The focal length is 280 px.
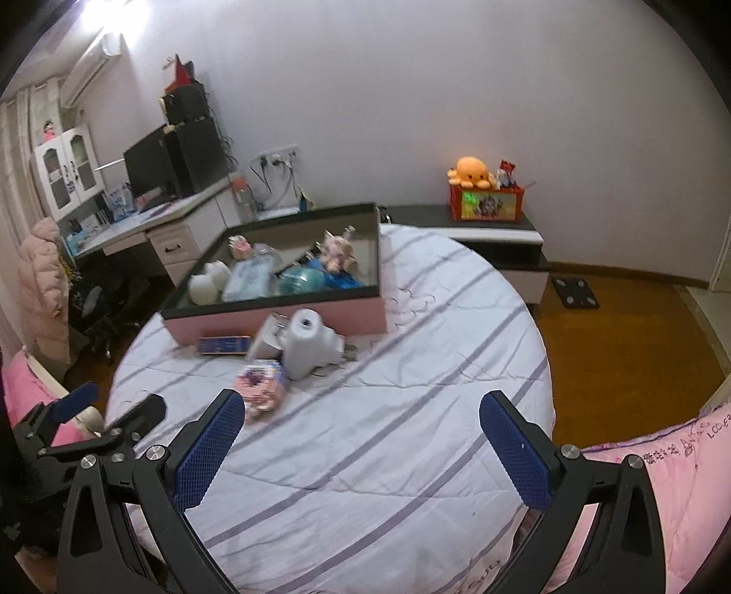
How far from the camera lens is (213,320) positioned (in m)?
0.291

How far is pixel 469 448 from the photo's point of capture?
0.183m

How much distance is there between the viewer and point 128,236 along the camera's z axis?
1.064 metres

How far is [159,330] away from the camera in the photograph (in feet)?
1.163

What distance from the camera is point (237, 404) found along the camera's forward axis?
0.103m

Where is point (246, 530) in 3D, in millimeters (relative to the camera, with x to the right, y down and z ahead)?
(-85, 162, 152)

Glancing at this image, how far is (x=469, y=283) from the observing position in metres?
0.328

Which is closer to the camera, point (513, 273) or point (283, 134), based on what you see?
point (513, 273)

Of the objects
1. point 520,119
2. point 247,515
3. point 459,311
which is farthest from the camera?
point 520,119

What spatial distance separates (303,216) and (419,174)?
3.339 feet

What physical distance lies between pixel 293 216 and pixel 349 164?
3.257 feet

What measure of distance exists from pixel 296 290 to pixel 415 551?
266 millimetres

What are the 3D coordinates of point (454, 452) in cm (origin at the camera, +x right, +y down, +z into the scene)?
(7.1, 10.3, 18.4)

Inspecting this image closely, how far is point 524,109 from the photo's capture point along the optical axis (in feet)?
2.906

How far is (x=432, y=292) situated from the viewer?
324mm

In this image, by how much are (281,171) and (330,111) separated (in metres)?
0.412

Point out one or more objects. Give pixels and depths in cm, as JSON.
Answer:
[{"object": "orange plush", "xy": [471, 172], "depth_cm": 99.6}, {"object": "blue flat box", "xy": [224, 344], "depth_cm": 29.4}, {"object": "round table", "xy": [411, 411], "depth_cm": 21.8}, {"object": "white adapter", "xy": [267, 338], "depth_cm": 25.6}, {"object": "pink block toy", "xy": [261, 386], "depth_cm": 23.1}]

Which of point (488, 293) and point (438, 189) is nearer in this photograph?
point (488, 293)
